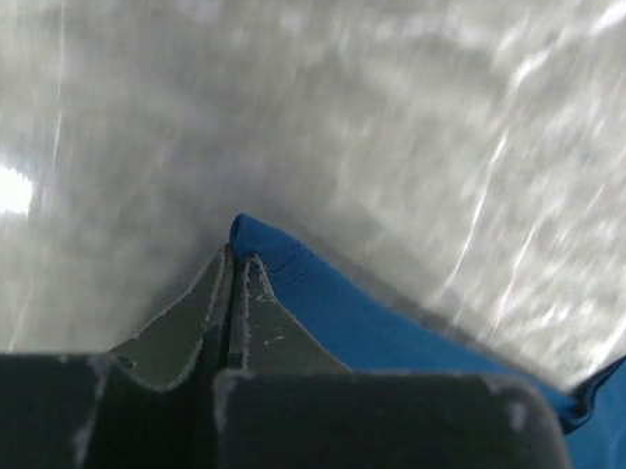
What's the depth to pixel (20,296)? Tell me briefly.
It's about 188 mm away.

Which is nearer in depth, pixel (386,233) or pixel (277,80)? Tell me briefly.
It's pixel (277,80).

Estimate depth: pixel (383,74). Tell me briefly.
The depth is 201 mm.

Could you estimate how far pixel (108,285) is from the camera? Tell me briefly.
The depth is 198 mm.

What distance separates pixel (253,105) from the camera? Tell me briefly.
Maybe 189 mm.

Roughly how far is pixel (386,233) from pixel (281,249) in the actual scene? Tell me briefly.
Best guess: 47 mm.

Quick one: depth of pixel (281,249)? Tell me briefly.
About 212 mm.

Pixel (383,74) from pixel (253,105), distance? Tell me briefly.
Roughly 50 mm in a straight line.

